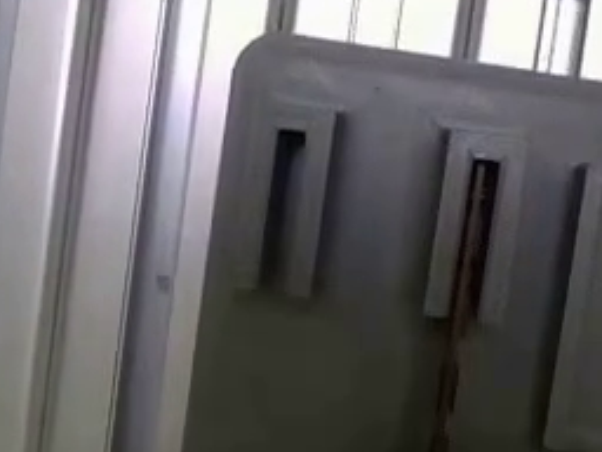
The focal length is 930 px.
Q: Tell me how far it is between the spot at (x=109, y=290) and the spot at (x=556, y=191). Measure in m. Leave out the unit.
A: 0.097
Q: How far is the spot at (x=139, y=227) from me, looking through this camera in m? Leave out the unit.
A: 0.205
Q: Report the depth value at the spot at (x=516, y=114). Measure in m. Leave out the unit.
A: 0.184
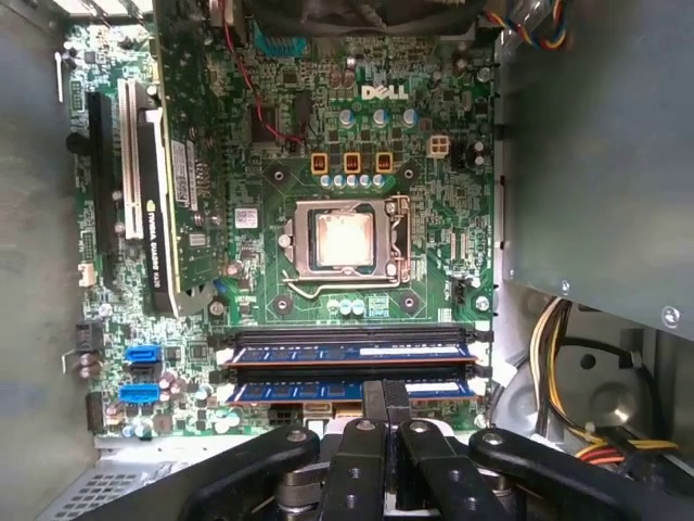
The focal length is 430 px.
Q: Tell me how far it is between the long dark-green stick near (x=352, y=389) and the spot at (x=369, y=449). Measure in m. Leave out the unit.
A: 0.137
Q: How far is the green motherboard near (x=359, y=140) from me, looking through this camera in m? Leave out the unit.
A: 0.247
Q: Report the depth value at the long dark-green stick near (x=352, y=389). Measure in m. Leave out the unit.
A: 0.238
